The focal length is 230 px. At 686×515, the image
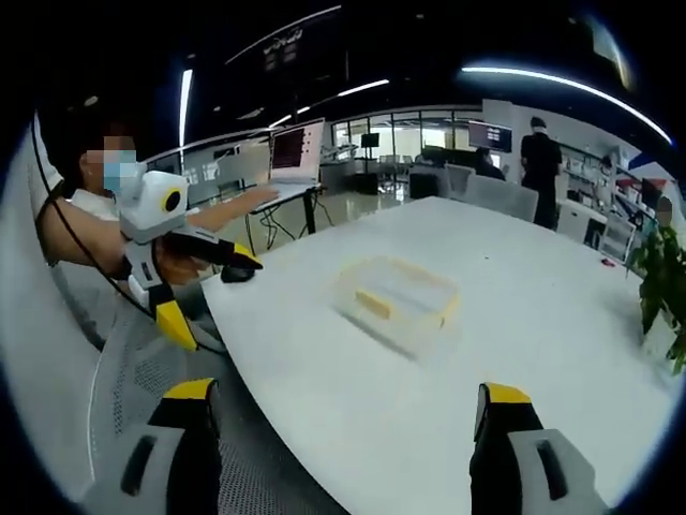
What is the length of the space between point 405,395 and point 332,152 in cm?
587.3

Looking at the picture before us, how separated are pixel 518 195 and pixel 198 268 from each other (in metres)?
1.354

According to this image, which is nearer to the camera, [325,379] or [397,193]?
[325,379]

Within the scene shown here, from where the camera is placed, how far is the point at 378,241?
2.079ft

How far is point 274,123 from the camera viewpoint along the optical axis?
514.5 centimetres

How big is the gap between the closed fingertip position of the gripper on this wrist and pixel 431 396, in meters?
0.167

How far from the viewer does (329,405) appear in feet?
0.777

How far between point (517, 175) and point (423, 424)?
128.98 inches

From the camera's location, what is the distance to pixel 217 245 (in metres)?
0.241

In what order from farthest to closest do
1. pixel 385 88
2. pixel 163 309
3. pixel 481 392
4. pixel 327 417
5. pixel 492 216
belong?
pixel 385 88, pixel 492 216, pixel 327 417, pixel 163 309, pixel 481 392

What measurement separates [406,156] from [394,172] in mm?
642

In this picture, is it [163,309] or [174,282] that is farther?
[174,282]

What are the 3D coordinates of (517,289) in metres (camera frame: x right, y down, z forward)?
(0.373, 0.031, 0.383)

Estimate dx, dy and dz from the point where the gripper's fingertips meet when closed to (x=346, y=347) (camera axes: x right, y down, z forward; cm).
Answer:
(-0.8, 5.0, 18.8)

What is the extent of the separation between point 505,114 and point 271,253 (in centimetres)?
517.1

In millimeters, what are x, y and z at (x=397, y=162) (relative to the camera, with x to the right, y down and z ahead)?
(1386, -2930, 5290)

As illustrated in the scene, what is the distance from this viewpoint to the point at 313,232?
99.3 cm

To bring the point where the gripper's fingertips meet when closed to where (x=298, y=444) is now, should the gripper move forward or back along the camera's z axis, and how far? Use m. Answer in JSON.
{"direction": "forward", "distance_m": 0.064}

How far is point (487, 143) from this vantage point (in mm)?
2093

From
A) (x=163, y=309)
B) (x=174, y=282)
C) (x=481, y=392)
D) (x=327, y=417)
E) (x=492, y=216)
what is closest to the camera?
(x=481, y=392)

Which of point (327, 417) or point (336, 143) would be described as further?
point (336, 143)

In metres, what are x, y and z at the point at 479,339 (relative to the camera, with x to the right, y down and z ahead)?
(0.208, 0.100, 0.293)

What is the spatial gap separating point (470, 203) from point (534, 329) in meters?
1.087

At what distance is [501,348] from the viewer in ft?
0.884

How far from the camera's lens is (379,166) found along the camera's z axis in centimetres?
535.9

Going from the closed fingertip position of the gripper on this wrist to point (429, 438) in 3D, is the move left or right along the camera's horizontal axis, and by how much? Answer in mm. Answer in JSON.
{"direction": "right", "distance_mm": 80}

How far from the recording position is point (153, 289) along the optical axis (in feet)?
0.484
